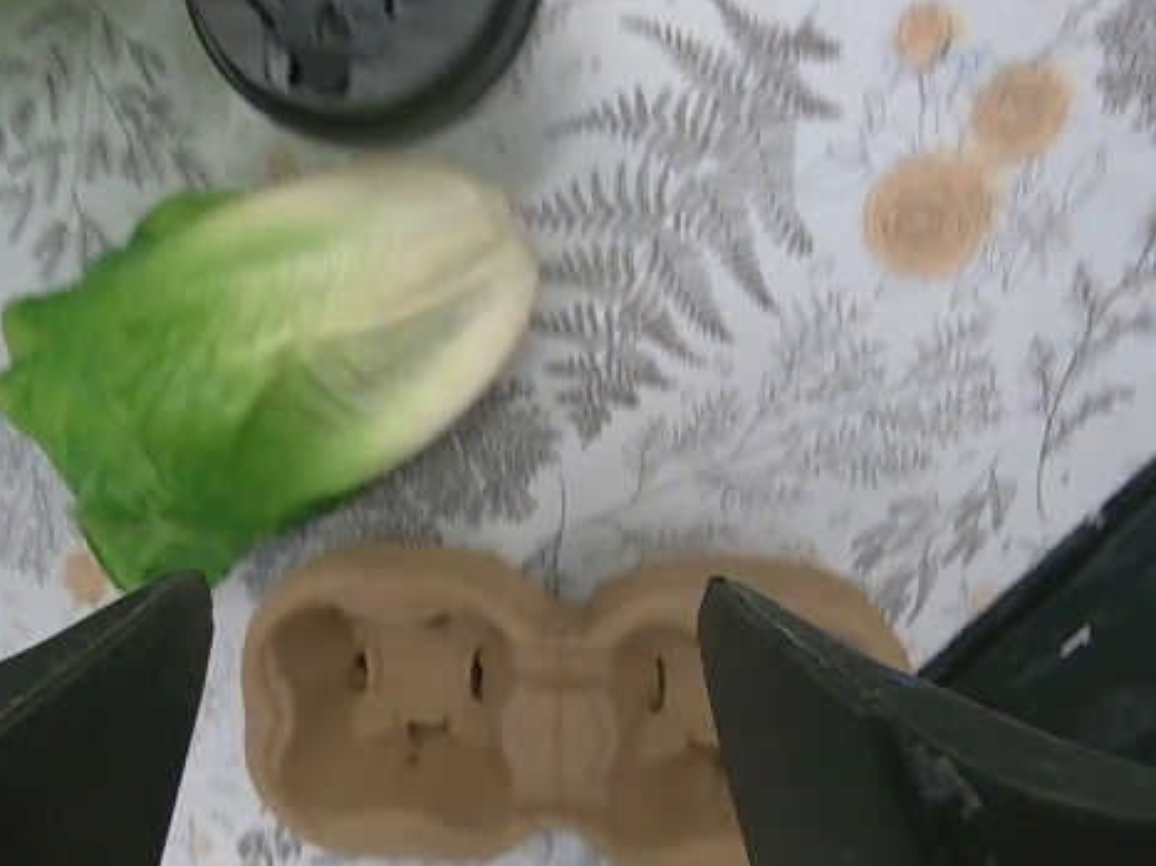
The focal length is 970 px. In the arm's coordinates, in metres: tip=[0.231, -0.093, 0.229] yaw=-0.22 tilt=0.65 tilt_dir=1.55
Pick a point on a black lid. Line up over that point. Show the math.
Black lid: pixel (365, 6)
Going straight down, the gripper lands at: (550, 390)
Offset right in the picture ≈ -0.037 m
Offset up in the picture ≈ 0.105 m
Picture right, in the arm's axes = (cos(yaw), sin(yaw)) = (cos(-0.22), sin(-0.22)) = (0.976, -0.218)
Picture up, in the arm's axes = (-sin(yaw), cos(yaw)) = (0.218, 0.976)
Move = offset right × picture right + offset up × picture up = -0.037 × (0.976, -0.218) + 0.105 × (0.218, 0.976) = (-0.013, 0.111) m
Target = tip + move = (0.231, -0.093) + (-0.013, 0.111) = (0.218, 0.018) m
Distance to move = √((-0.013)² + 0.111²) = 0.112 m
Lined up before moving (within 0.02 m)? 0.112 ≥ 0.02, so no
